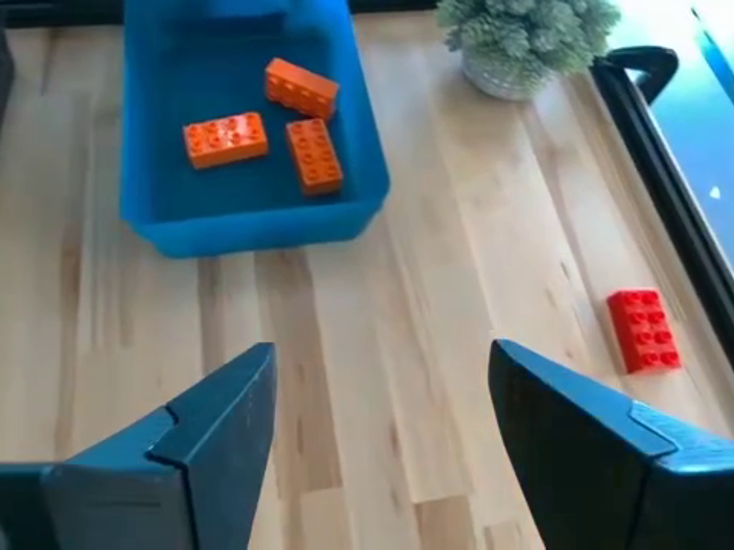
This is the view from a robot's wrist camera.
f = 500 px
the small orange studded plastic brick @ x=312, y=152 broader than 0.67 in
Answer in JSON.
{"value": true}
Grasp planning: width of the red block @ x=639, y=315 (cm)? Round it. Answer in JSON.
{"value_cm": 4}
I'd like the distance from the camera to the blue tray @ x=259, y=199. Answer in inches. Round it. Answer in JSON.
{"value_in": 17}
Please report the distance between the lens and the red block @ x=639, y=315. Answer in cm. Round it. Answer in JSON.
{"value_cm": 39}
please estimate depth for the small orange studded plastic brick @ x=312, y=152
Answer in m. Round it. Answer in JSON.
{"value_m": 0.42}
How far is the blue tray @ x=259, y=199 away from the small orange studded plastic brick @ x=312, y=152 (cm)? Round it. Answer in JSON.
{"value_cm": 6}
